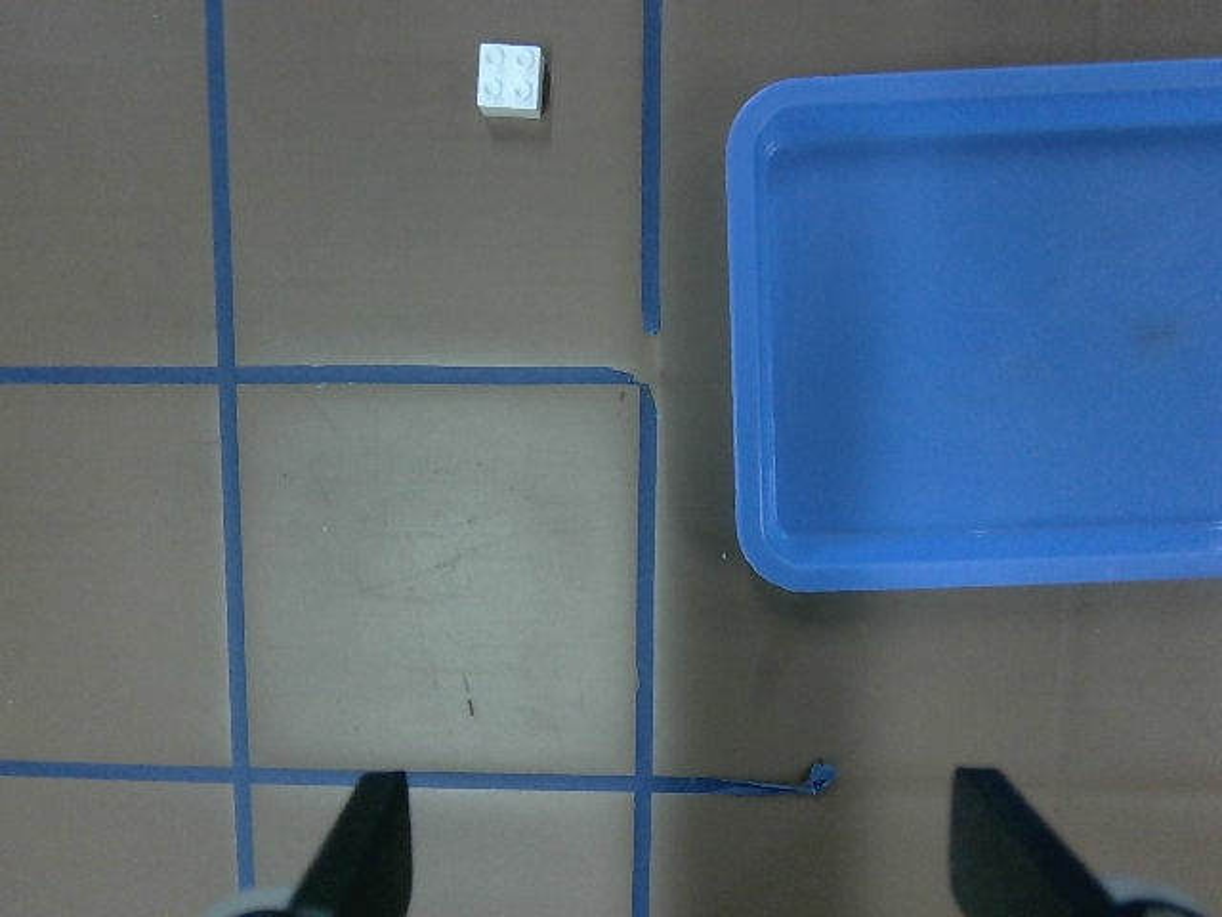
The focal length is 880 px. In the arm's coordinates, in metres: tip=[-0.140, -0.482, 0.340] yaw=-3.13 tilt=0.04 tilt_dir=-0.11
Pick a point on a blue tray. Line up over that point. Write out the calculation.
Blue tray: pixel (978, 253)
Going straight down, the gripper lands at: (661, 501)
Error right in the picture ≈ 0.173 m
Error up in the picture ≈ 0.136 m
Picture right, in the arm's axes = (cos(yaw), sin(yaw)) = (cos(-3.13), sin(-3.13)) = (-1.000, -0.012)
Picture up, in the arm's axes = (-sin(yaw), cos(yaw)) = (0.012, -1.000)
Move = error right * picture right + error up * picture up = 0.173 * (-1.000, -0.012) + 0.136 * (0.012, -1.000) = (-0.171, -0.138) m
New position = tip + move = (-0.140, -0.482) + (-0.171, -0.138) = (-0.311, -0.620) m
Distance to move = sqrt((-0.171)^2 + (-0.138)^2) = 0.220 m
Lined up to begin with (within 0.02 m)? 0.220 >= 0.02, so no
